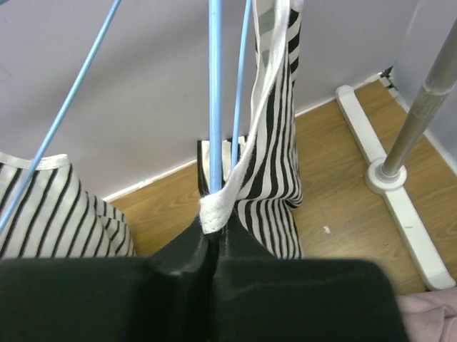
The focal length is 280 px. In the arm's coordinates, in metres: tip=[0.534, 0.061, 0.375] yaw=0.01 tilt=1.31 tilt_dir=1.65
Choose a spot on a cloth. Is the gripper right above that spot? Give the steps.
Cloth: pixel (58, 221)
Where the gripper would land: (283, 270)
Offset right in the picture ≈ -0.257 m
Offset up in the picture ≈ 0.047 m
Picture right, in the arm's axes = (cos(yaw), sin(yaw)) = (cos(0.01), sin(0.01)) = (1.000, 0.010)
Picture up, in the arm's axes = (-sin(yaw), cos(yaw)) = (-0.010, 1.000)
Move = offset right · picture right + offset up · picture up = -0.257 · (1.000, 0.010) + 0.047 · (-0.010, 1.000) = (-0.257, 0.044) m
Target = tip + move = (0.534, 0.061) + (-0.257, 0.044) = (0.277, 0.105) m
Length of the move = √((-0.257)² + 0.044²) = 0.261 m
Lined up (within 0.02 m)? 0.261 ≥ 0.02, so no
